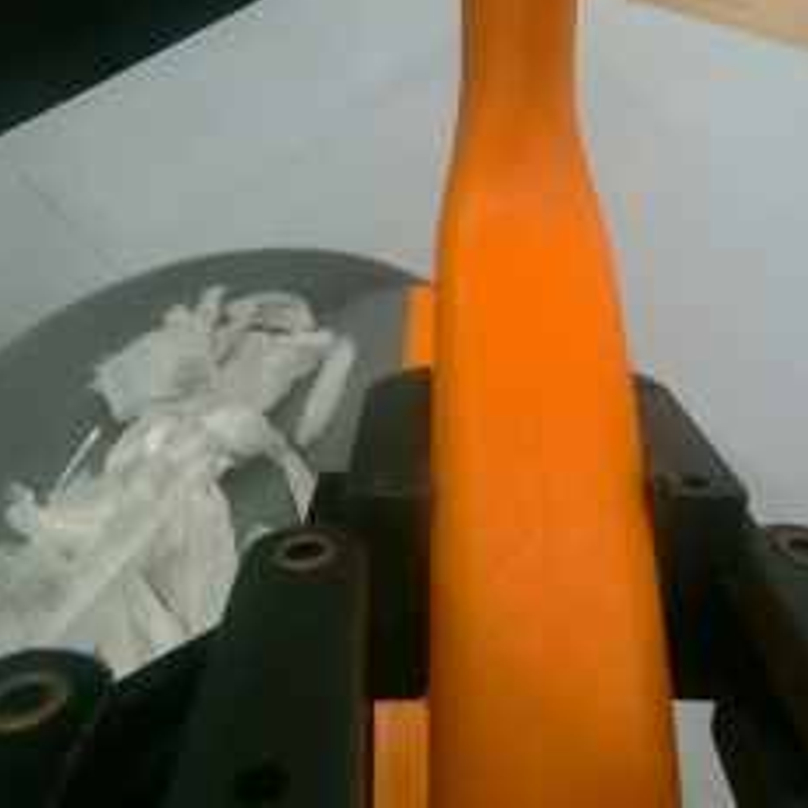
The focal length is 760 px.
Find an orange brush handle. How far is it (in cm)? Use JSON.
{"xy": [536, 442], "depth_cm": 8.4}
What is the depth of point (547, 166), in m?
0.106
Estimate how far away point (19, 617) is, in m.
0.207
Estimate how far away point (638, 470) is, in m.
0.084
